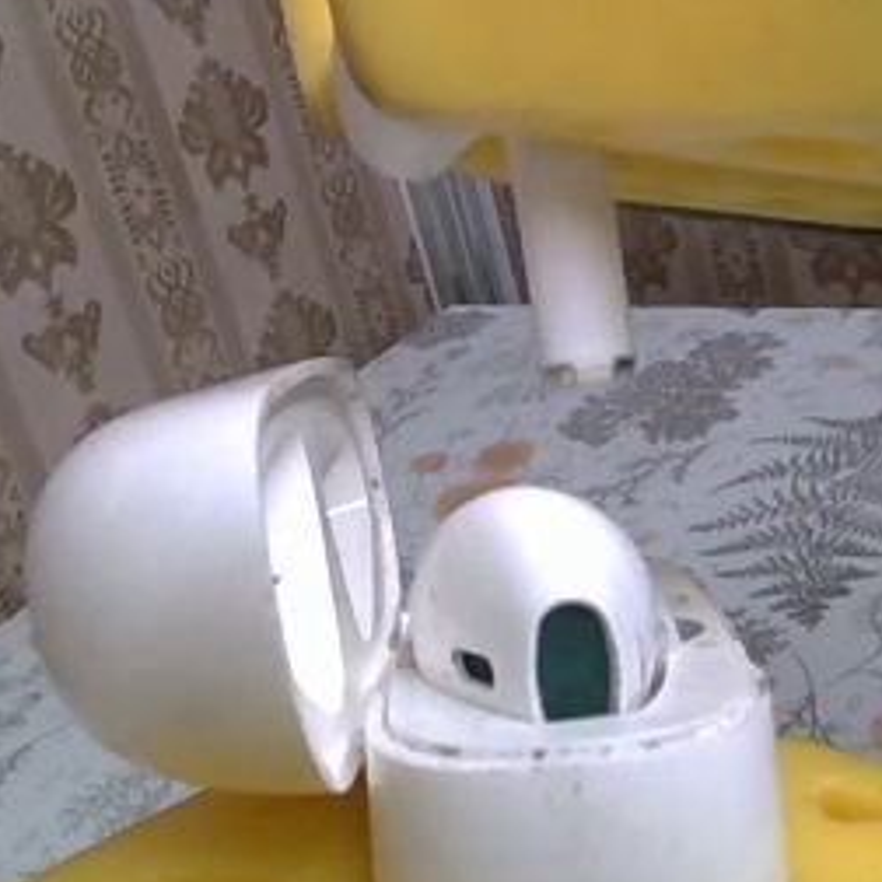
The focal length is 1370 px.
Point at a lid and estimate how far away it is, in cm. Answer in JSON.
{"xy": [211, 540], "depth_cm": 6.9}
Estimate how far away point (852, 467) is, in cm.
56.4
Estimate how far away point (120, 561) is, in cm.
6.9
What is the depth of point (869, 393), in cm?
62.3
